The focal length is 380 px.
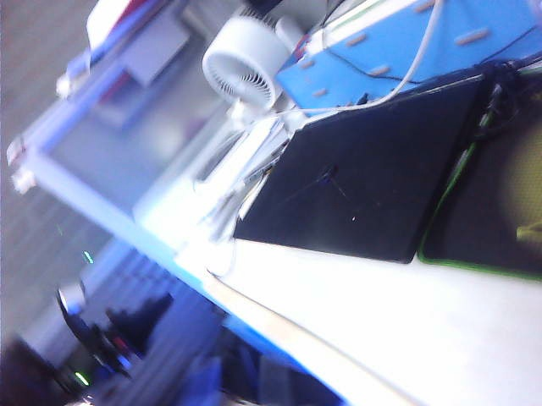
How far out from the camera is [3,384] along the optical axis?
0.428m

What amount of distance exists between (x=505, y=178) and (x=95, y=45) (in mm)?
841

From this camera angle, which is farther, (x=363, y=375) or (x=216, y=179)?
(x=216, y=179)

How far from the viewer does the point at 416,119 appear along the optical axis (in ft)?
1.518

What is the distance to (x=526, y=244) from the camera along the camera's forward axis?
298 mm

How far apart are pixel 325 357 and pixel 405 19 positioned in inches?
16.53

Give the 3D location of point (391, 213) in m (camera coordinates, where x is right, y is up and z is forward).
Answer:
(0.118, -0.012, 0.392)

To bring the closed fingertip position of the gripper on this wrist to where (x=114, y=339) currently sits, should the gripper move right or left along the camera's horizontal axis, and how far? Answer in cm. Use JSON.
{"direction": "left", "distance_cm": 18.8}

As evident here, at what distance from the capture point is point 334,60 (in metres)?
0.625

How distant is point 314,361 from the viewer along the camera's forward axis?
16.41 inches

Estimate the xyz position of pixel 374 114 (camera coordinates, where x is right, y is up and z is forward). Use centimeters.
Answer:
(14.0, 12.3, 54.5)

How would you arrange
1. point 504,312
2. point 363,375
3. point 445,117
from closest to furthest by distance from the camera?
1. point 504,312
2. point 363,375
3. point 445,117

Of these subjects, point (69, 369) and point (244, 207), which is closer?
point (69, 369)

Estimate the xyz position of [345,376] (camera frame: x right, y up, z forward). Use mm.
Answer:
(67, -169, 372)

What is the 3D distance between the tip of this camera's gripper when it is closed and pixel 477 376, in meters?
0.258

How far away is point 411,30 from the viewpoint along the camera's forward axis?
1.634ft

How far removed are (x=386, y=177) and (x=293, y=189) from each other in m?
0.177

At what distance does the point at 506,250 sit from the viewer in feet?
1.006

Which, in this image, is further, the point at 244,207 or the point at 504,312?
the point at 244,207

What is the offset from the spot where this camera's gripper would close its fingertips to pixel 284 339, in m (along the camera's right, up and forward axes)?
(0.019, -0.134, 0.382)

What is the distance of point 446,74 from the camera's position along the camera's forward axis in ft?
1.665

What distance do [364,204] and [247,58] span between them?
0.537m

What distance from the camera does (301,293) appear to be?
1.695 feet

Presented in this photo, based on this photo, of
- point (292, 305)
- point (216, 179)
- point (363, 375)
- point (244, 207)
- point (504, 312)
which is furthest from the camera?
point (216, 179)

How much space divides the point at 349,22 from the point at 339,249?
0.375m

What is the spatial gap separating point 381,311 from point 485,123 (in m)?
0.228

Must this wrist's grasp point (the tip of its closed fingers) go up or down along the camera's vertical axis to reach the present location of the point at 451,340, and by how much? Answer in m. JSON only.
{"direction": "down", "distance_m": 0.075}
